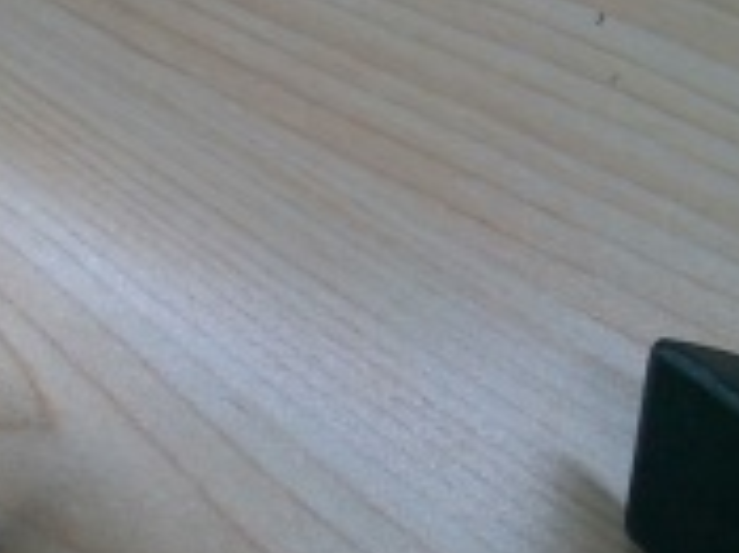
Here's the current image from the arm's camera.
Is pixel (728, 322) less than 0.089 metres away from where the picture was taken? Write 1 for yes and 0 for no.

0

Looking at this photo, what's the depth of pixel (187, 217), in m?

0.130 metres.

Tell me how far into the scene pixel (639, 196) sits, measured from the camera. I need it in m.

0.141 metres.

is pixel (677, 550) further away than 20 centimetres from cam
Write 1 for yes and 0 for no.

0

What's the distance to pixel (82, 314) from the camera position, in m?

0.120 metres.

